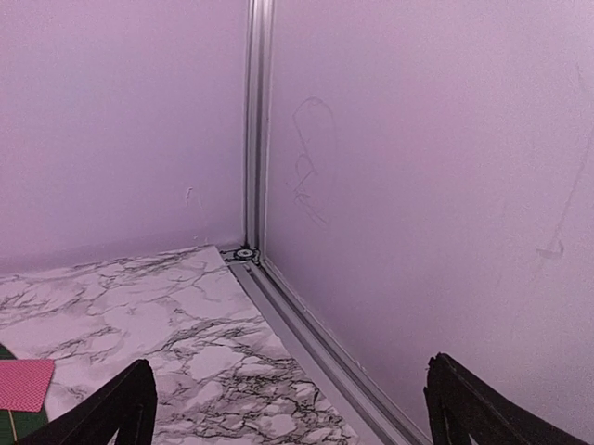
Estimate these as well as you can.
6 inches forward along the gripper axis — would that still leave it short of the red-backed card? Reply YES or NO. NO.
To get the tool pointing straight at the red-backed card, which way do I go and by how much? 9.8 inches to the left and 5.8 inches down.
